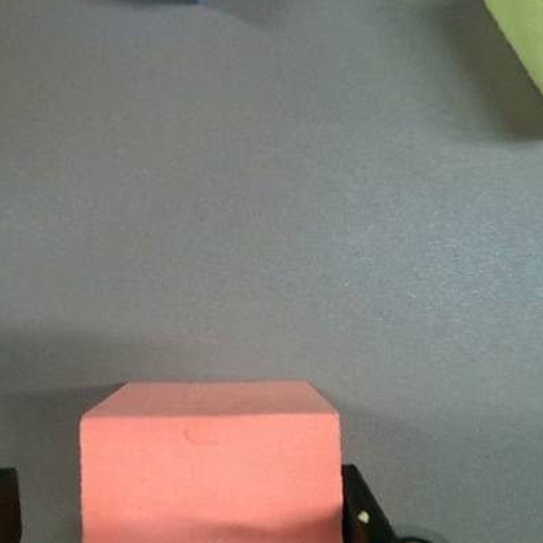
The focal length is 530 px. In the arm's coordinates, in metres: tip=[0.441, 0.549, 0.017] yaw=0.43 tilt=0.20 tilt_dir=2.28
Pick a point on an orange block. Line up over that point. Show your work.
Orange block: pixel (212, 480)
Spot straight below the gripper: (175, 473)
Offset right in the picture ≈ 0.013 m
Offset up in the picture ≈ 0.009 m
Picture right, in the arm's axes = (cos(yaw), sin(yaw)) = (cos(0.43), sin(0.43)) = (0.909, 0.417)
Picture up, in the arm's axes = (-sin(yaw), cos(yaw)) = (-0.417, 0.909)
Move = offset right * picture right + offset up * picture up = 0.013 * (0.909, 0.417) + 0.009 * (-0.417, 0.909) = (0.008, 0.014) m
Target = tip + move = (0.441, 0.549) + (0.008, 0.014) = (0.449, 0.563) m
Length of the move = sqrt(0.008^2 + 0.014^2) = 0.016 m
Lined up to begin with (within 0.02 m)? 0.016 < 0.02, so yes
